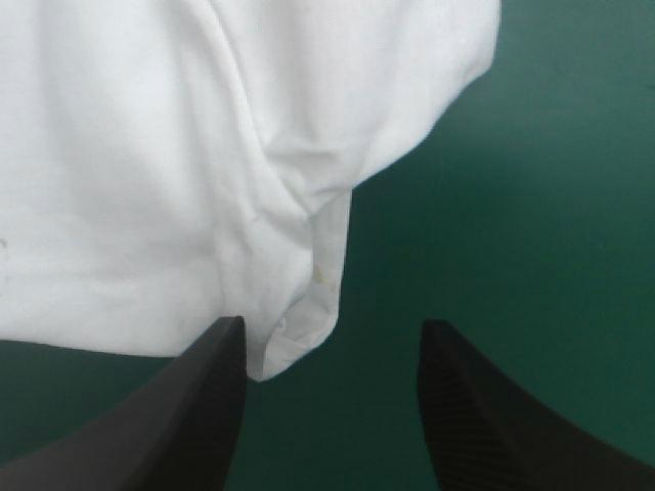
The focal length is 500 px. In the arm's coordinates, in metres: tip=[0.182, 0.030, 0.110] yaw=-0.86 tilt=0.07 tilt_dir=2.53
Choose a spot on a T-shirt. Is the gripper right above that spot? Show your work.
T-shirt: at (298, 331)
Going straight down, the gripper lands at: (338, 288)
Offset right in the image ≈ -0.011 m
Offset up in the image ≈ -0.013 m
Image right, in the arm's axes = (cos(yaw), sin(yaw)) = (cos(-0.86), sin(-0.86)) = (0.652, -0.758)
Image up, in the arm's axes = (-sin(yaw), cos(yaw)) = (0.758, 0.652)
Move = offset right * image right + offset up * image up = -0.011 * (0.652, -0.758) + (-0.013) * (0.758, 0.652) = (-0.017, 0.000) m
New position = tip + move = (0.182, 0.030) + (-0.017, 0.000) = (0.165, 0.030) m
Length of the move = sqrt((-0.017)^2 + 0.000^2) = 0.017 m
Lined up (within 0.02 m)? 0.017 < 0.02, so yes
